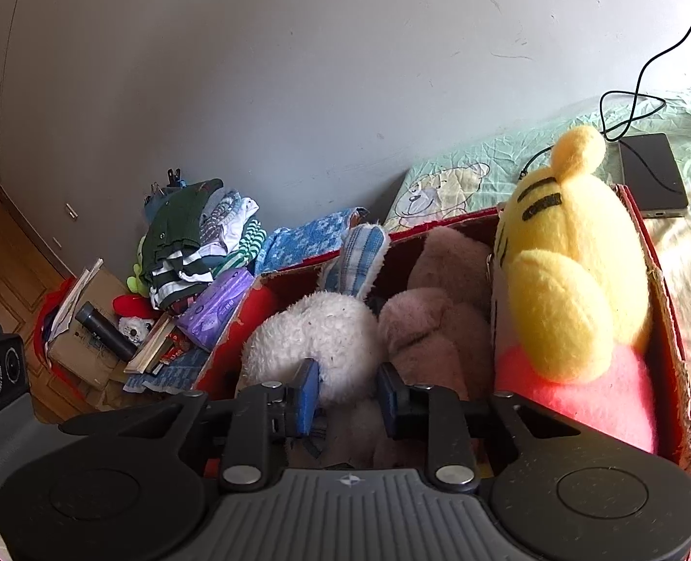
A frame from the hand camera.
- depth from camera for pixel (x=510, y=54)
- About 0.437 m.
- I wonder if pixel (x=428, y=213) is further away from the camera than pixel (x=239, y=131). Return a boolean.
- false
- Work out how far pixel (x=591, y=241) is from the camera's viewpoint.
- 0.101 m from the camera.
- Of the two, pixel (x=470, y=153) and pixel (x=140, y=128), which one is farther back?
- Pixel (x=140, y=128), by depth.
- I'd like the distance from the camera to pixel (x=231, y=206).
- Approximately 0.726 m.
